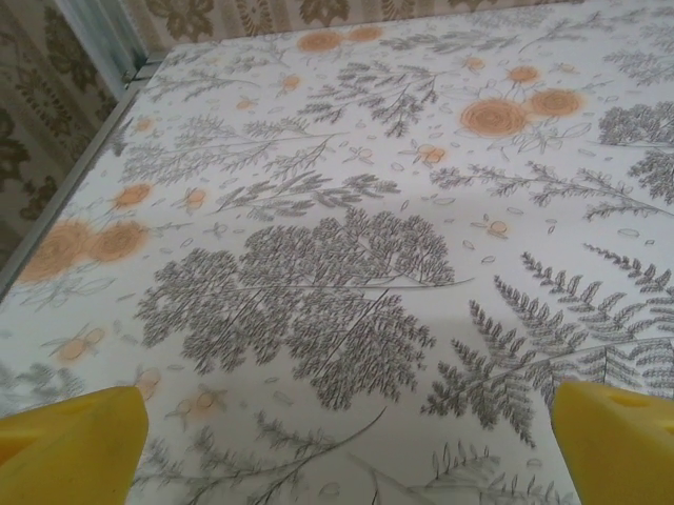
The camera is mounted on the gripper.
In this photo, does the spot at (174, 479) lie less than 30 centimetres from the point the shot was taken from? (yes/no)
yes
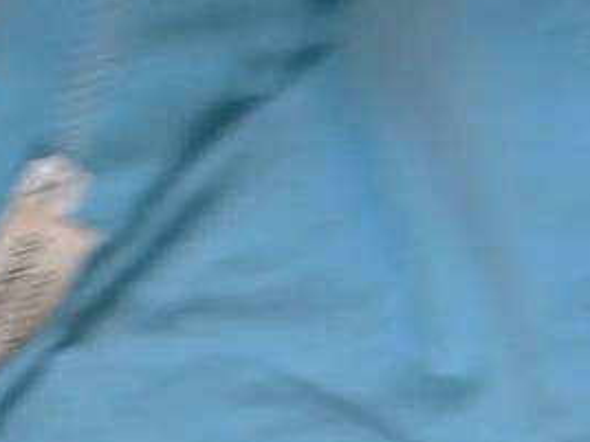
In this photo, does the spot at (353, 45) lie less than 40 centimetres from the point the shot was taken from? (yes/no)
yes
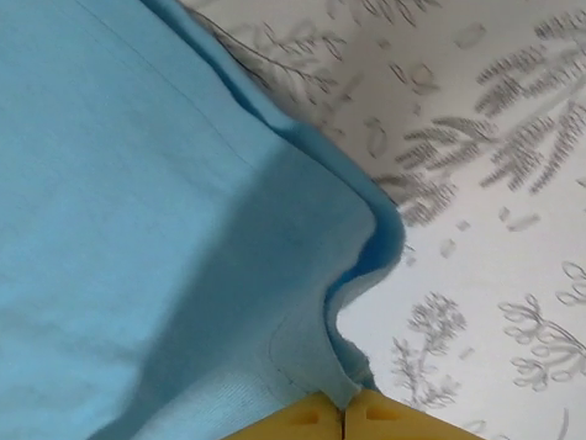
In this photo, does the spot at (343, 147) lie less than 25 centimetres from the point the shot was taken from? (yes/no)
yes
